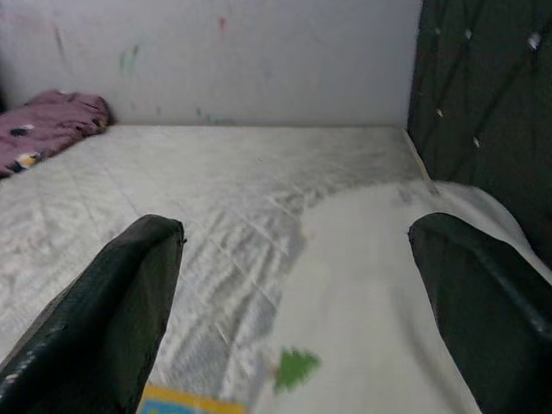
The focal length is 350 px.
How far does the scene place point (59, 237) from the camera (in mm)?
761

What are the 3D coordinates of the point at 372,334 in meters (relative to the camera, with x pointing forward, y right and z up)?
(0.293, 0.081, -0.110)

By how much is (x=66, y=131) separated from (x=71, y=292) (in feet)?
5.08

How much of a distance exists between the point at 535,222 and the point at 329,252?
0.26m

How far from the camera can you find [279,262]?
0.65 metres

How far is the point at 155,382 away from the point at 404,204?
0.40m

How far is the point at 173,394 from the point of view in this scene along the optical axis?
1.411ft

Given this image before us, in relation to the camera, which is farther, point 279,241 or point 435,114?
point 435,114

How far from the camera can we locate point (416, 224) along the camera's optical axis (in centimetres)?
10.3

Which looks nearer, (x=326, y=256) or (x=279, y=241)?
(x=326, y=256)

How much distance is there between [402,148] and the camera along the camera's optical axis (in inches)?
43.80

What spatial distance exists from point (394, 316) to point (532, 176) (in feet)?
0.97

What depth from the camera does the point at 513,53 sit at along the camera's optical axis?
1.669ft

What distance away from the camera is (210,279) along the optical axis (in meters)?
0.61

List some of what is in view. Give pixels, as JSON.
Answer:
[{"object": "wall", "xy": [216, 52]}, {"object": "purple cloth", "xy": [52, 121]}]

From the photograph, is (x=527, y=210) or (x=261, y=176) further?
(x=261, y=176)

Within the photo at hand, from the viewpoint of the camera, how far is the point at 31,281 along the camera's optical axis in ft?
2.08

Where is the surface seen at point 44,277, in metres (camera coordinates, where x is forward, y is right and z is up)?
(0.643, -0.426, -0.137)
